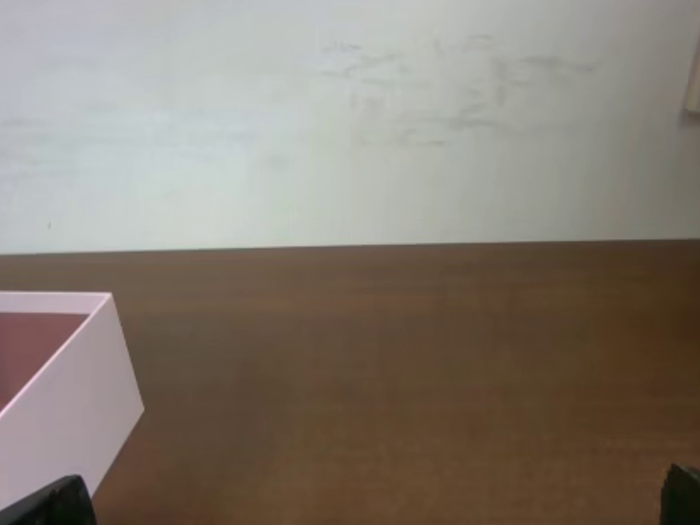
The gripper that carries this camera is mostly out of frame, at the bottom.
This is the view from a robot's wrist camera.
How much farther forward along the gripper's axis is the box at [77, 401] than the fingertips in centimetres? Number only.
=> 17.8
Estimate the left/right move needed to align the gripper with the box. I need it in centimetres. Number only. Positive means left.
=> 15.4
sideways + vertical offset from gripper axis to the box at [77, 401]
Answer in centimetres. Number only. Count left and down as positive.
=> 15.4, 10.2
